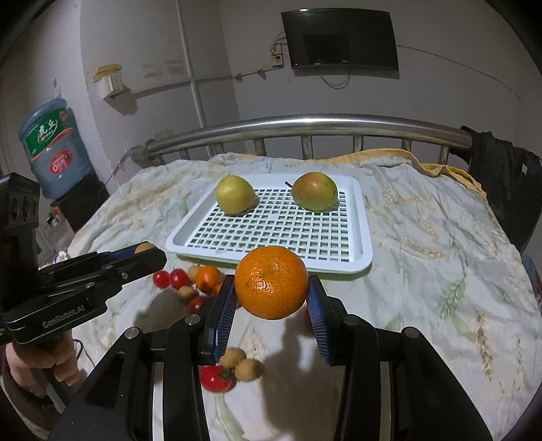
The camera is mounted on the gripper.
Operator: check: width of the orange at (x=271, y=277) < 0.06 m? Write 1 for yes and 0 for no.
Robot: 1
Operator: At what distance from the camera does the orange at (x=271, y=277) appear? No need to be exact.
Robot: 0.10 m
